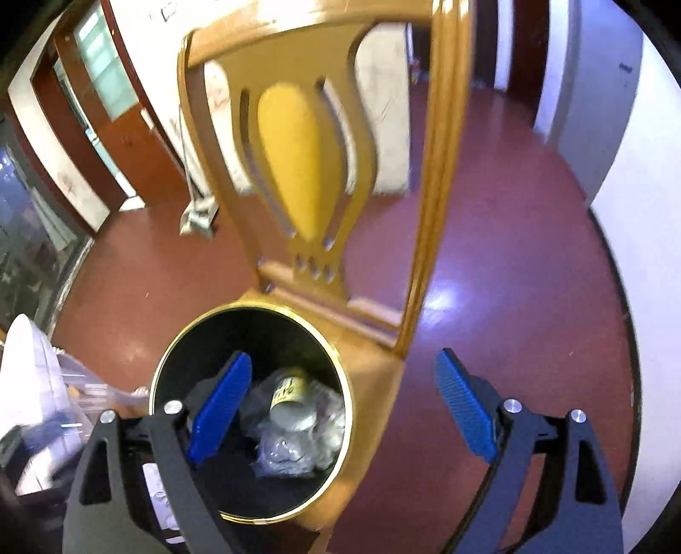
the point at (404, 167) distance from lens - 118.5 cm
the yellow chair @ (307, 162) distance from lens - 30.7 cm
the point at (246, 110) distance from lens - 28.0 cm
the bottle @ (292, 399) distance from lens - 32.1 cm
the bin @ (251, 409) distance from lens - 35.1 cm
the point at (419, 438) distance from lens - 71.3 cm
